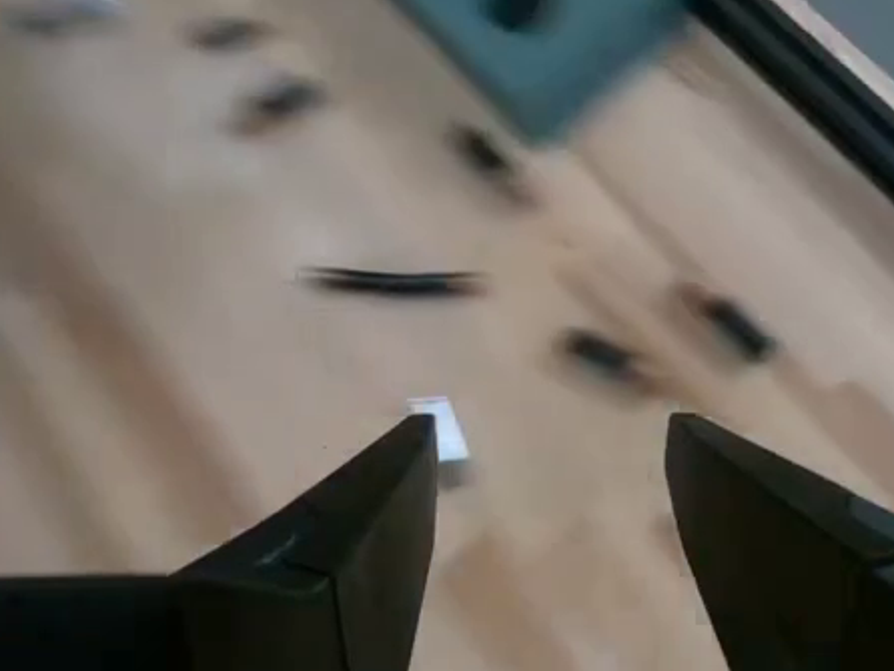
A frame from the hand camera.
Input: whats the distance gripper tips -> the grey-blue block at [542, 67]
Give it in m.
Output: The fingertips are 0.228 m from the grey-blue block at [542, 67].
